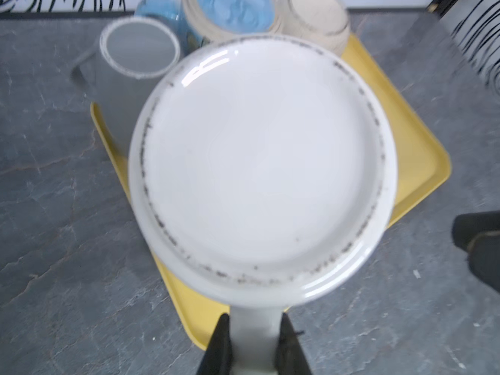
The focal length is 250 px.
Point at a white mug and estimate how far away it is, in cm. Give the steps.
Location: (262, 169)
Endpoints: (161, 262), (395, 148)
Size in pixels = sqrt((395 - 161)^2 + (262 - 148)^2) = 260 px
Actual size: about 6.9 cm
Depth = focal length * actual size / size in pixels = 250 * 6.9 / 260 = 6.6 cm
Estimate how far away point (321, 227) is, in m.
0.067
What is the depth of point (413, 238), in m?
0.302
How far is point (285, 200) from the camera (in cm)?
6.9
